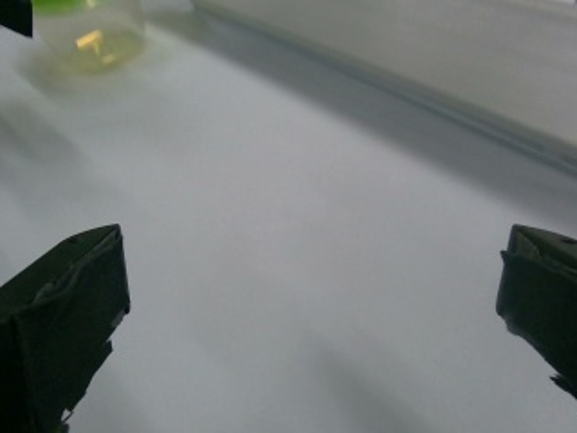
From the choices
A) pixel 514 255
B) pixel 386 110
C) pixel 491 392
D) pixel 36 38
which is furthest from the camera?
pixel 36 38

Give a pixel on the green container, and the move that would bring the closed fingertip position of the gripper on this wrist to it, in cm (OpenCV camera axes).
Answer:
(89,27), offset (-16.7, -15.9, 19.8)

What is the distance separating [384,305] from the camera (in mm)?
178

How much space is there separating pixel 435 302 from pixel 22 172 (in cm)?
26.6

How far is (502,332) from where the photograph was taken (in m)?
0.166

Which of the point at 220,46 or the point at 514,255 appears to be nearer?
the point at 514,255

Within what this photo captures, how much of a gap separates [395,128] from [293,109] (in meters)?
0.071

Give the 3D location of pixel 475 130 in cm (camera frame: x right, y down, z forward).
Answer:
(11.2, -5.2, 23.8)

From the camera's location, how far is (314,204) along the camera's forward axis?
0.715 ft

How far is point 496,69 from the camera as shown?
25.3 cm

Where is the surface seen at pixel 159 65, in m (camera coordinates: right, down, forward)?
(-0.108, -0.126, 0.324)

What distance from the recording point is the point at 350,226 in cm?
20.6

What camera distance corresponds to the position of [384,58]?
27.2 centimetres

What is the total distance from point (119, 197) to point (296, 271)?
12.0 cm

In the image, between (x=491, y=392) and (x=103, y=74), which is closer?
(x=491, y=392)

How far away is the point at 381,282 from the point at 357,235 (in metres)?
0.028

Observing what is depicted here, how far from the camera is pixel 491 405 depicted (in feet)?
0.491

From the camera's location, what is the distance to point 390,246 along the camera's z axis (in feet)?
0.645
